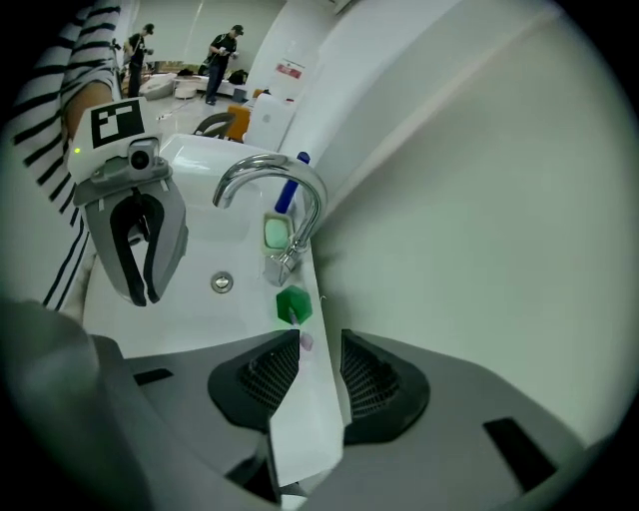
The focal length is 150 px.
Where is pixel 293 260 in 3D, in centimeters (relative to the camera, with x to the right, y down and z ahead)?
(-5.5, 1.1, 29.7)

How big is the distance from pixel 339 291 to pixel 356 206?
27.3 cm

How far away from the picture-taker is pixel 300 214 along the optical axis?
419 millimetres

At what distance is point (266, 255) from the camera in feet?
1.14

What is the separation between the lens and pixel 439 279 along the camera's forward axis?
0.23 metres

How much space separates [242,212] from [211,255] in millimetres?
172

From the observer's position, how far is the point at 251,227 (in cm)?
45.2

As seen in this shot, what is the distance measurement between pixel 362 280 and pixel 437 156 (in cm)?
34.8

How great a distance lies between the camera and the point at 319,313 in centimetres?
31.6

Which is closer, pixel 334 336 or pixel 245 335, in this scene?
pixel 245 335

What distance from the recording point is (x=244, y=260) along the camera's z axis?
17.38 inches

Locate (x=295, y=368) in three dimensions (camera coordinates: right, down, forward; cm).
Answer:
(-1.9, 8.5, 9.7)

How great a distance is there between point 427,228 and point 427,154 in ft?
0.57

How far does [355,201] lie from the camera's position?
45.2 centimetres

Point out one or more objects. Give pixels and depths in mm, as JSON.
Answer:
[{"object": "green hexagonal holder", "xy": [294, 304], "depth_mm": 247}]

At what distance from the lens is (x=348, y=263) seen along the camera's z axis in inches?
17.57

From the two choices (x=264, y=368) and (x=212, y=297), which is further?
(x=212, y=297)

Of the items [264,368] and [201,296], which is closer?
[264,368]
